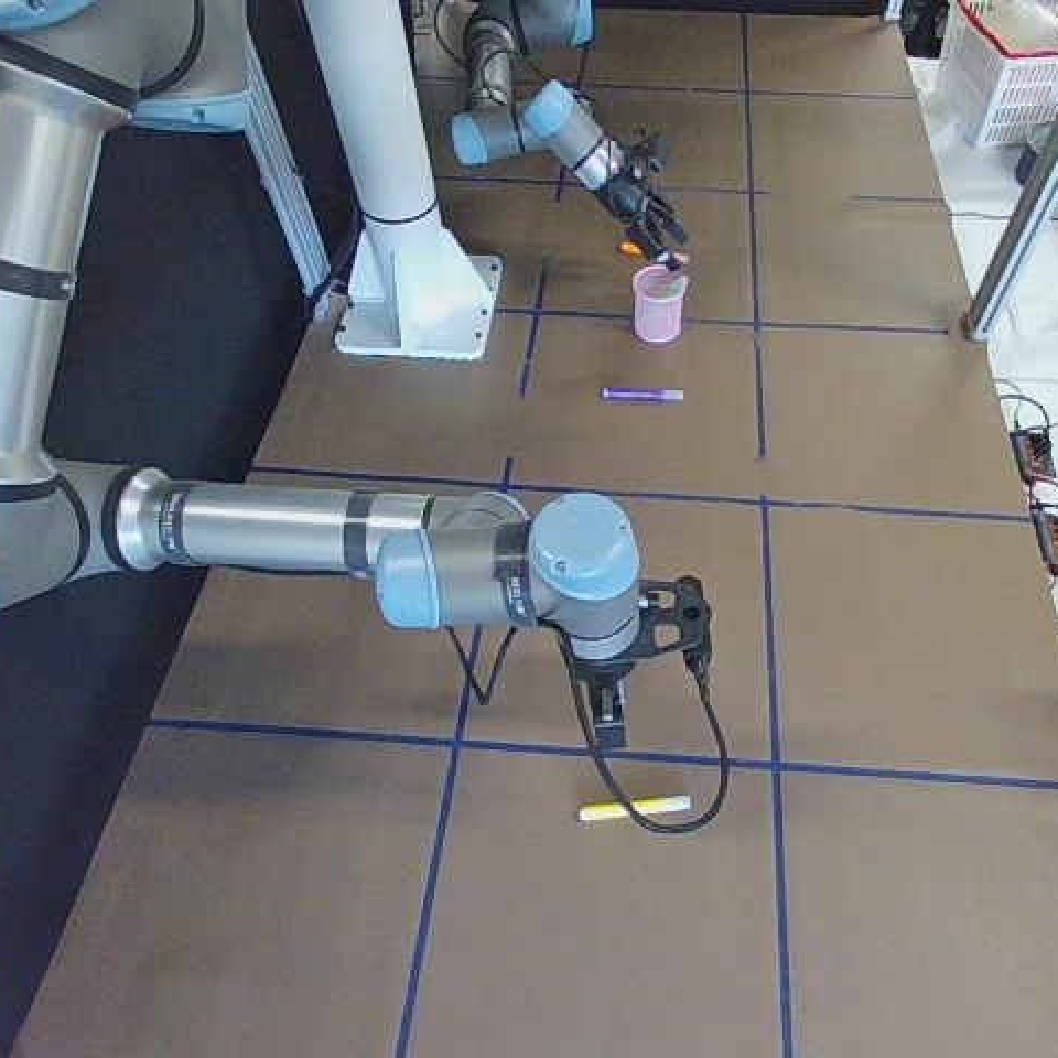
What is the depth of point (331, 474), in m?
1.265
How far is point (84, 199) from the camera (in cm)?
58.0
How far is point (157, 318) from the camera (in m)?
1.133
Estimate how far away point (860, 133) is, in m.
1.829
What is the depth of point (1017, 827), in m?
0.965
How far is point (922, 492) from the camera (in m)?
1.251
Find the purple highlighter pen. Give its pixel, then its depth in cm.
(611, 391), 136.0 cm
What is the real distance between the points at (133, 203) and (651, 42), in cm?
148.1
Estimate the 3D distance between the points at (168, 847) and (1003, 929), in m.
0.957
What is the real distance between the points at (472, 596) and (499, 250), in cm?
114.5
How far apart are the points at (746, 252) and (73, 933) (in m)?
1.465
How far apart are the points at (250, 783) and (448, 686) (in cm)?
26.1
